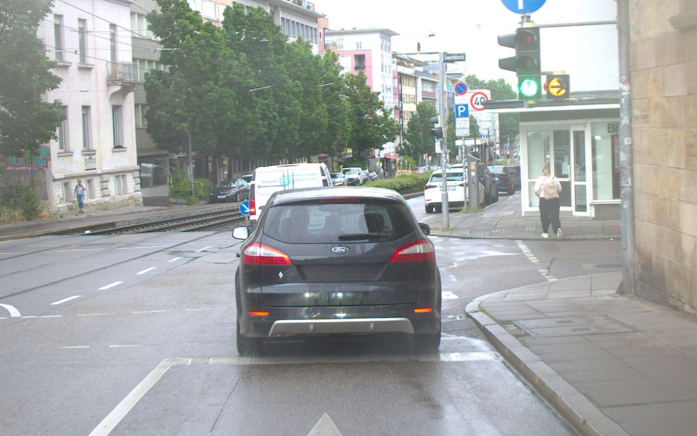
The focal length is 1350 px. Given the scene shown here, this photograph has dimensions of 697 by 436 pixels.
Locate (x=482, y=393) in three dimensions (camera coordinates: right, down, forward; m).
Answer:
(0.97, 1.25, 9.71)

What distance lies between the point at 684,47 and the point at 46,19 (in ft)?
152

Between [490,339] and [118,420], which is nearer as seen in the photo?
[118,420]

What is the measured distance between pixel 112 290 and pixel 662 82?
1059 centimetres

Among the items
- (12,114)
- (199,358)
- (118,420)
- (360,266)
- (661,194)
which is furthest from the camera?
(12,114)

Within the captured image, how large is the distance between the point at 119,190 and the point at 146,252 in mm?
39185

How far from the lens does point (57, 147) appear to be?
207 ft

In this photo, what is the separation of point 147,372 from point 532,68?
23143 millimetres

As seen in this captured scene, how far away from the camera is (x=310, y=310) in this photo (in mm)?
10797

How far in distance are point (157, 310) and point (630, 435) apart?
34.4 feet

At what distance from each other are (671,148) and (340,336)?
476cm

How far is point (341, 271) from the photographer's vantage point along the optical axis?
1083 cm

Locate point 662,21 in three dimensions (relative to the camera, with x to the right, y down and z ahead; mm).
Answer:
(3247, -2015, 14019)

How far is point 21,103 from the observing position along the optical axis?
194ft

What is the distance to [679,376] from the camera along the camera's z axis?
9.33m

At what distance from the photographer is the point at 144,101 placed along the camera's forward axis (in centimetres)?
7412

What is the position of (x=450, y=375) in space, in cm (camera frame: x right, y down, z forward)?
(81, 124, 1078)

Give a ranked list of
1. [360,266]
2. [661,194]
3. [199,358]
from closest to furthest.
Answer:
1. [360,266]
2. [199,358]
3. [661,194]

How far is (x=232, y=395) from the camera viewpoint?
10.0 m

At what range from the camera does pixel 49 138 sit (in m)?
63.0

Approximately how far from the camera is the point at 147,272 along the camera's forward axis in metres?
24.9

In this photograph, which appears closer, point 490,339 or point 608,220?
point 490,339

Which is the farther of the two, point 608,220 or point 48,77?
point 48,77
